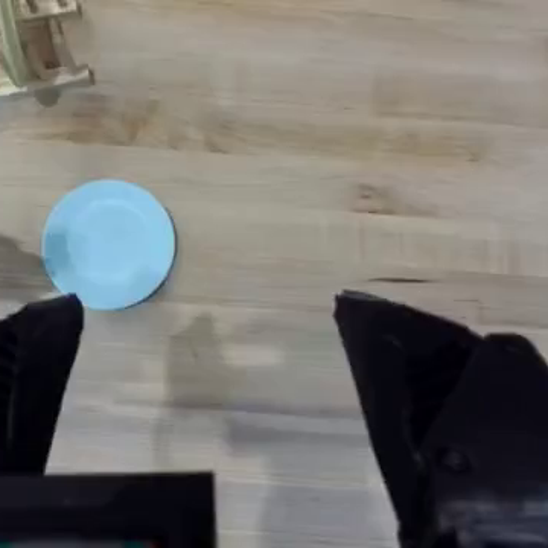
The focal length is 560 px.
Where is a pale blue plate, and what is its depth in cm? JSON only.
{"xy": [108, 235], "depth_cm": 48.5}
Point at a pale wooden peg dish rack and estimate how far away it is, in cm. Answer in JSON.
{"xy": [20, 29], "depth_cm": 43.4}
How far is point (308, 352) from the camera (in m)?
0.48
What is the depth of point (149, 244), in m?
0.48
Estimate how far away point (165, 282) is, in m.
0.48
